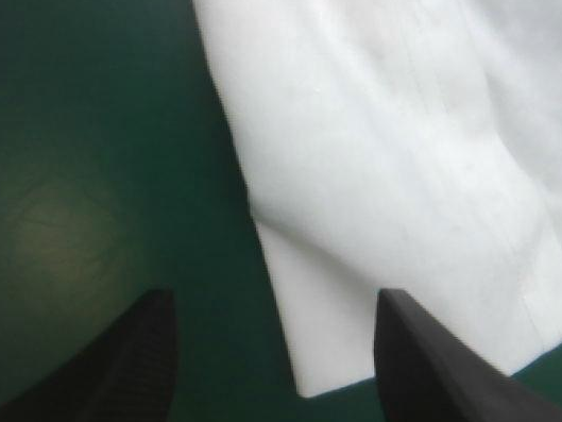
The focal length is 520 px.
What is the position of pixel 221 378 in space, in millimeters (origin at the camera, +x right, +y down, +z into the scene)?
(-21, 58, 184)

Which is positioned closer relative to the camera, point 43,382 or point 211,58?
point 43,382

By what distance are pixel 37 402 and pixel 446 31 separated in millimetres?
147

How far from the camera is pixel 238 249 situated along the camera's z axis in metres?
0.175

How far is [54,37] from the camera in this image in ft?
0.502

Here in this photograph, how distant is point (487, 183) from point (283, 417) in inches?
4.25

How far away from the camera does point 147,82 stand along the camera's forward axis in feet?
0.519

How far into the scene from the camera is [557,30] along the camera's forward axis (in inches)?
6.45

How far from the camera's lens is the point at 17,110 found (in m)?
0.157

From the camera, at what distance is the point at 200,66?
0.159 metres

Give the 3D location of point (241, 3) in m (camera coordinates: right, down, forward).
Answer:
(-0.011, -0.058, 0.145)

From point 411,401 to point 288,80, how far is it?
0.093 meters

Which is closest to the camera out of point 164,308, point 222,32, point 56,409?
point 56,409

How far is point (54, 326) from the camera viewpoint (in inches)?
6.89

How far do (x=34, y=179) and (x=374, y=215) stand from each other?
10.7cm

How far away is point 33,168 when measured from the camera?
0.531 feet

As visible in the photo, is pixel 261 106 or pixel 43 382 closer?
pixel 43 382

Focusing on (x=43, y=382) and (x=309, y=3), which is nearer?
(x=43, y=382)

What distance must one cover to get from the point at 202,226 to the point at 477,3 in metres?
0.111

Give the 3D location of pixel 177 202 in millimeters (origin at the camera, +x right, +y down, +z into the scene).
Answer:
(-33, -3, 169)

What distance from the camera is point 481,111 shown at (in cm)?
17.1

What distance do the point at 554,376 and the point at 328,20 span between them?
15.0 cm

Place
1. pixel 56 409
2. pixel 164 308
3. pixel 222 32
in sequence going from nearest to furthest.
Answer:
pixel 56 409 < pixel 164 308 < pixel 222 32
